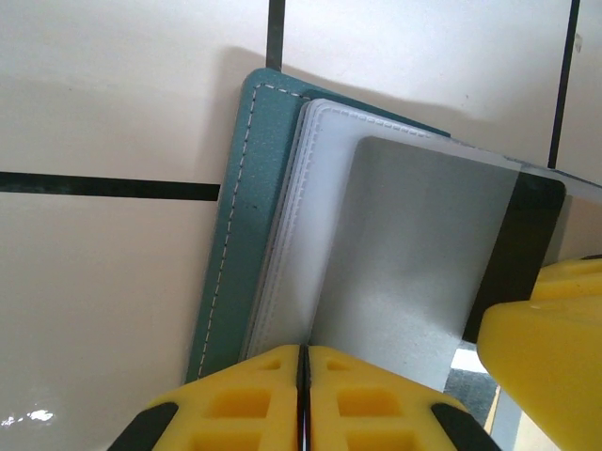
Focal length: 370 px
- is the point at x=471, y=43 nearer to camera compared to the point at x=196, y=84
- No.
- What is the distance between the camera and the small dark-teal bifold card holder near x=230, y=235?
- 85 millimeters.
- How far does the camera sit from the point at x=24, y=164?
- 73 millimeters.
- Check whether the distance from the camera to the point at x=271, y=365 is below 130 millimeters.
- Yes.
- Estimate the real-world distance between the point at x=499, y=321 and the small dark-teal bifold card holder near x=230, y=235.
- 66 millimeters.
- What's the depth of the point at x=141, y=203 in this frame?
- 82 millimeters.
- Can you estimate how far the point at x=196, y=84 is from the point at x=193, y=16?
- 14 millimeters.
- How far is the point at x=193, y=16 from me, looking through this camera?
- 80 millimeters.
